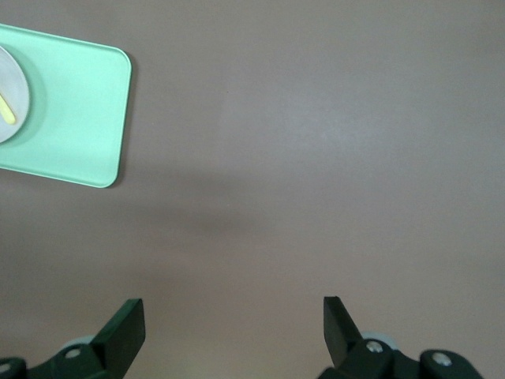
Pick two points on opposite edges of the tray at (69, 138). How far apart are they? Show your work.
True span ≈ 27.0 cm
Edges: (48, 177), (67, 38)
Span in the image = sqrt((67 - 48)^2 + (177 - 38)^2) = 140 px
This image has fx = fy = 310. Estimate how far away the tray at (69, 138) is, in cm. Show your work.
Distance from the camera = focal length * true span / span in the image = 310 * 27.0 / 140 = 59.8 cm
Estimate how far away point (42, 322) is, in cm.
66.1
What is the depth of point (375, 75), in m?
0.553
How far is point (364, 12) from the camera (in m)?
0.538
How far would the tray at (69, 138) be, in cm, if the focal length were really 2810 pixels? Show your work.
Distance from the camera = focal length * true span / span in the image = 2810 * 27.0 / 140 = 541.9 cm
